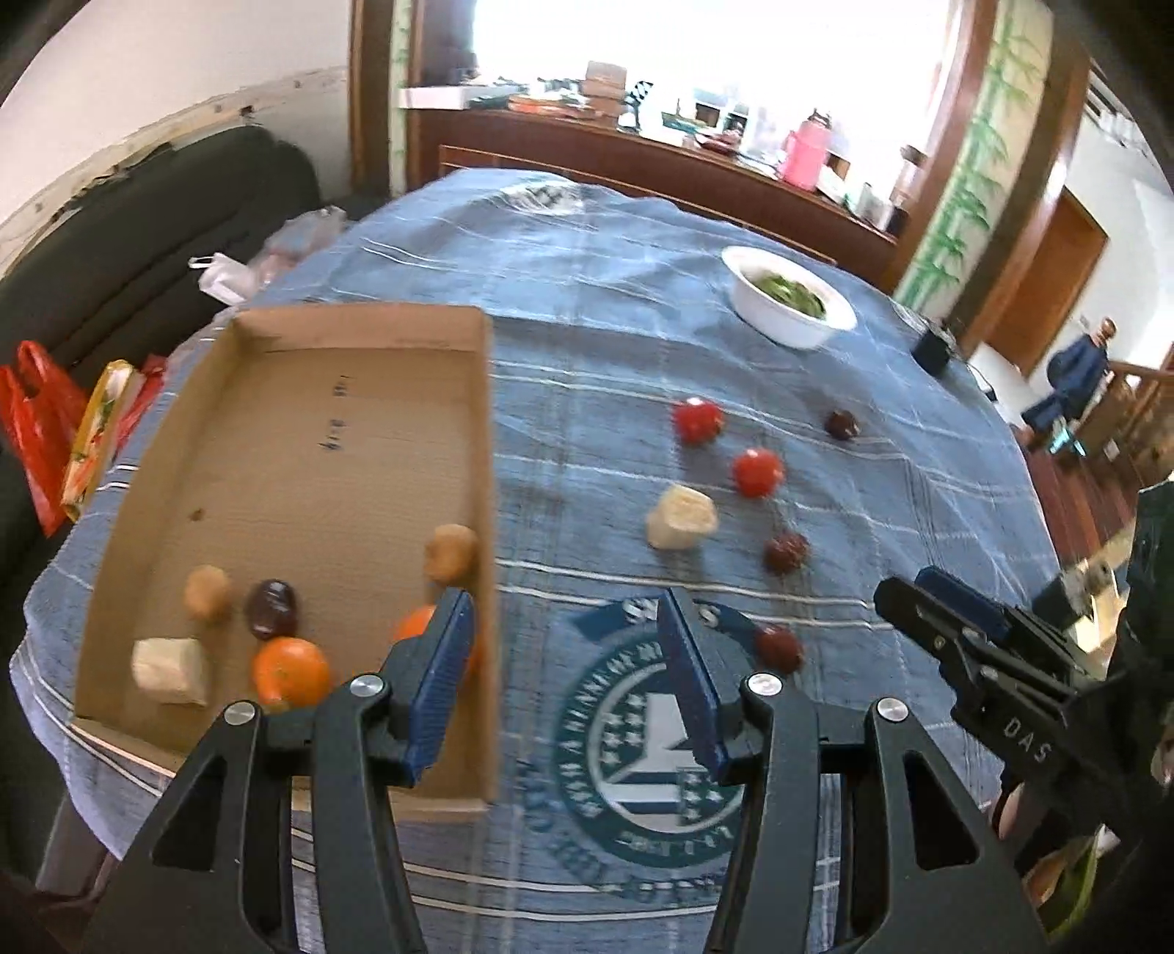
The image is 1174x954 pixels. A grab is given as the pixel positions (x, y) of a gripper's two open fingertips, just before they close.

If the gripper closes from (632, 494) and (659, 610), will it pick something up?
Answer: No

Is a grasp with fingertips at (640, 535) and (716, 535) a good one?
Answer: Yes

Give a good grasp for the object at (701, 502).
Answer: [[655, 474], [685, 581]]

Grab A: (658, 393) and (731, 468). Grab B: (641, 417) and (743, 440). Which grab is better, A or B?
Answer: B

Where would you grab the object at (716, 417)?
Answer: [[682, 393], [706, 467]]

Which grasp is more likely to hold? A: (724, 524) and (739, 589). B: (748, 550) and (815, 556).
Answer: B

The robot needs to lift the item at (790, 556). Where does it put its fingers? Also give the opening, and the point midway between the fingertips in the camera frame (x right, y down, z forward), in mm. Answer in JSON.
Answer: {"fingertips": [[776, 526], [792, 588]], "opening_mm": 41, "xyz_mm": [131, 45, 245]}

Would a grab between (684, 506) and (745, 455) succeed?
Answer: No

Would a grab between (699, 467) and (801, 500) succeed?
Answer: Yes

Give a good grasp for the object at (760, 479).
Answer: [[701, 454], [799, 505]]

